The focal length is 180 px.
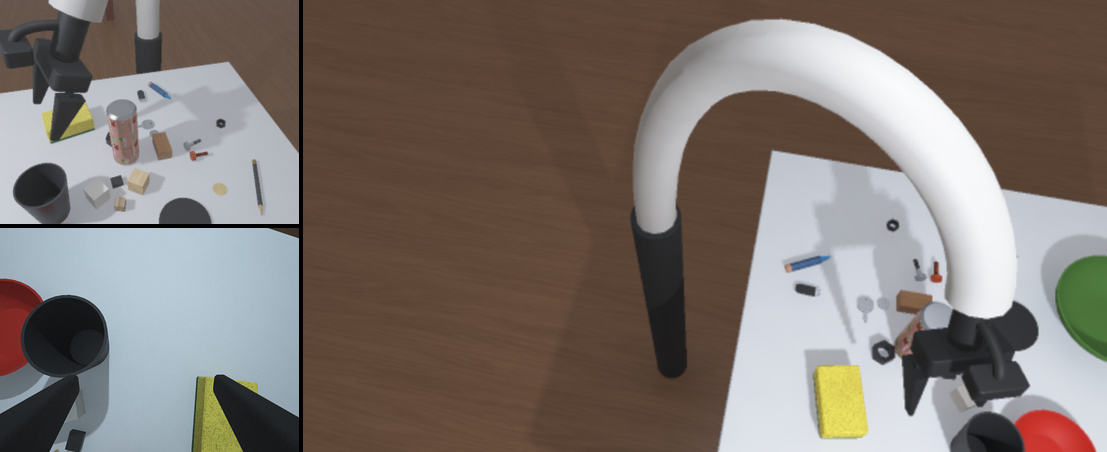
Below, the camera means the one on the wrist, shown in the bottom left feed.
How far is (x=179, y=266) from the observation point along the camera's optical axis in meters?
0.288

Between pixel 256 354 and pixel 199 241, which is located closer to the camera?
pixel 256 354

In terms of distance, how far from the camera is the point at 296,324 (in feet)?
0.919

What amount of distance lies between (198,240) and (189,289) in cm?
8.9

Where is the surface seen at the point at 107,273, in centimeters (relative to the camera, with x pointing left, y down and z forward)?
(6.4, -10.1, 27.9)

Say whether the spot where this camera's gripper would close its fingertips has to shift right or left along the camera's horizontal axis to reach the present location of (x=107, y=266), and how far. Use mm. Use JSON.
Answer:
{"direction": "left", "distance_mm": 63}

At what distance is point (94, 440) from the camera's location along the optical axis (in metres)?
0.236

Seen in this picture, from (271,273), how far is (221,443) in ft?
0.872

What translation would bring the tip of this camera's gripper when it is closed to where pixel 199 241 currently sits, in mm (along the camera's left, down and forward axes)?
(-83, -188, 178)

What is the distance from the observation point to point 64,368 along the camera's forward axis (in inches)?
7.84

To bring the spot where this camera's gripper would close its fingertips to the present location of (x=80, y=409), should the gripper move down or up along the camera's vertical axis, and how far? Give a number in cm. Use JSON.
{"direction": "down", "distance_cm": 5.7}

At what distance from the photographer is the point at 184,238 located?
11.72 inches

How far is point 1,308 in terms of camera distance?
255 millimetres

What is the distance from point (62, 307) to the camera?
19.5 cm

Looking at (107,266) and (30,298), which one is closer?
(30,298)

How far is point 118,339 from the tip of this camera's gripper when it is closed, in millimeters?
151

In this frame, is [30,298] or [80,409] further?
[30,298]

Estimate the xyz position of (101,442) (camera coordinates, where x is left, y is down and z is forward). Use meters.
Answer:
(0.062, 0.132, 0.236)

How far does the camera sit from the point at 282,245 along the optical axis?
11.99 inches

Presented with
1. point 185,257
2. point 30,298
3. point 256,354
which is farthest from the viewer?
point 185,257

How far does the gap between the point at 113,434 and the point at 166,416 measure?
74 mm

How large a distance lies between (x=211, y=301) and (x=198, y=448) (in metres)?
0.200

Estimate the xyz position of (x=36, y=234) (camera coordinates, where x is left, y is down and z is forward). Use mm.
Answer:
(175, -164, 285)

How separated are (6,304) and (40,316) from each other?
0.116 meters

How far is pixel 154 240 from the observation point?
29.4cm

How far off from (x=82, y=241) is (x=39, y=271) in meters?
0.080

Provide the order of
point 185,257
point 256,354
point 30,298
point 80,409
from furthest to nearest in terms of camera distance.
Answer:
point 185,257 > point 256,354 > point 30,298 > point 80,409
